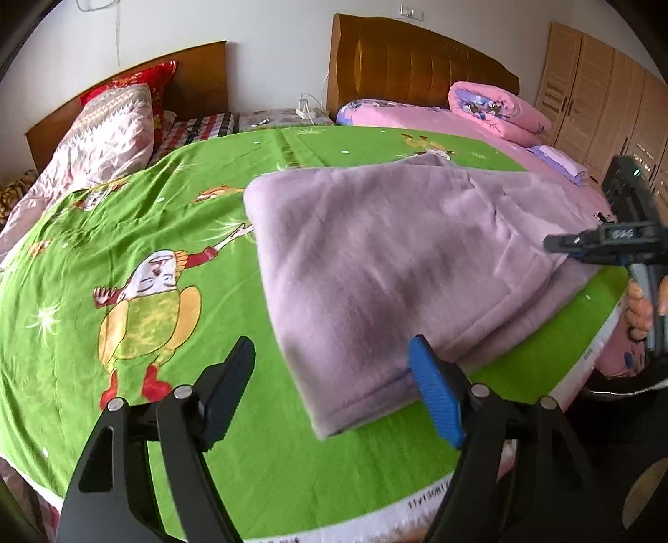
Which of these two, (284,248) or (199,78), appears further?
(199,78)

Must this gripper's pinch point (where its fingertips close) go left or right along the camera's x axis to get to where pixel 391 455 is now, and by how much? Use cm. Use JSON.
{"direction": "right", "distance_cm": 3.3}

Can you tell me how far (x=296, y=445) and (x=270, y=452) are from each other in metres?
0.015

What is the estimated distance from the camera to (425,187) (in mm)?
229

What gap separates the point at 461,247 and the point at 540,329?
11.4cm

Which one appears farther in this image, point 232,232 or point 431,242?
point 232,232

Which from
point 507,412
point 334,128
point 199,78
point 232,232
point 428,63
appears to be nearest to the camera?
point 507,412

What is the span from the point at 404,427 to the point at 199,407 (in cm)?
11.6

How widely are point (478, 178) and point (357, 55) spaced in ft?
4.700

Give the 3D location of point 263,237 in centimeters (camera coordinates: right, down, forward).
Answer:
(-4.8, -2.7, 17.5)

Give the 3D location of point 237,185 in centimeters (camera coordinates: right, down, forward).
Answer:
(-11.6, -11.1, 28.8)

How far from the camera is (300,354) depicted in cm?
13.0

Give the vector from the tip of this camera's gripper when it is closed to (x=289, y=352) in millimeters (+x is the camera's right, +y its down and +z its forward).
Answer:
(-23, 6, 1)

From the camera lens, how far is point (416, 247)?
179mm

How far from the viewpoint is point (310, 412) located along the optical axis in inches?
4.58

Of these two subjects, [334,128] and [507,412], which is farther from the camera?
[334,128]

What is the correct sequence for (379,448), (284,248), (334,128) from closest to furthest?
(379,448) → (284,248) → (334,128)

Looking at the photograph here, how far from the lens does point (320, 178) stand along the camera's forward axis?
0.208 metres

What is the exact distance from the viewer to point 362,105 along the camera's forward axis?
114.8 centimetres

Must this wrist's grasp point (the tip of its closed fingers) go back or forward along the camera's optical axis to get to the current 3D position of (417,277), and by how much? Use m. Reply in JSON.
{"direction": "forward", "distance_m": 0.033}

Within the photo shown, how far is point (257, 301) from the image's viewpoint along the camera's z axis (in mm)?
184

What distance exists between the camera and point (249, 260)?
0.210 meters

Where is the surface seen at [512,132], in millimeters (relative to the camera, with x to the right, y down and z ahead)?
(1079, -864, 1092)

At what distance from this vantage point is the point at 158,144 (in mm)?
831

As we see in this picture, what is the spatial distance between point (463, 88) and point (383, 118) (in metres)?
0.860

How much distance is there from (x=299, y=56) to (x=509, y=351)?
5.524 ft

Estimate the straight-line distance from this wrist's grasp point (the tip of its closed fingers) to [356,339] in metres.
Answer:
0.013
